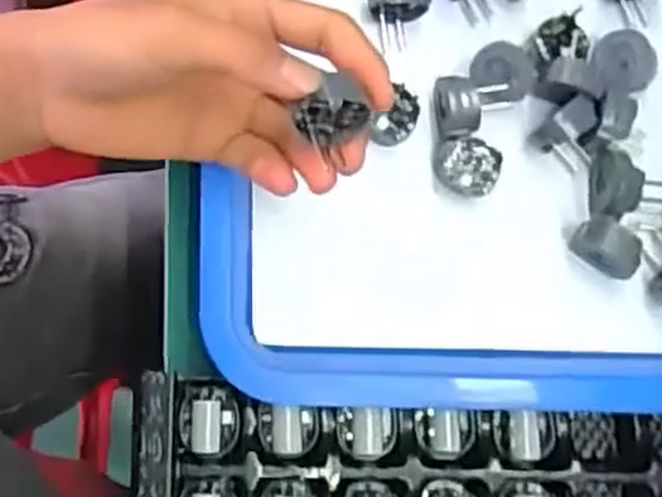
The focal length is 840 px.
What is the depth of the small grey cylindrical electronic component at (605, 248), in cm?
37.9
